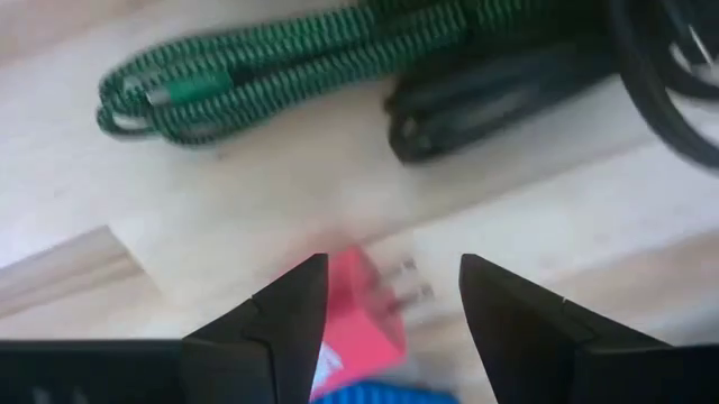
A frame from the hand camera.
Measured at the fingertips, my distance to the pink-red plug at column 362, row 320 is 19 mm.
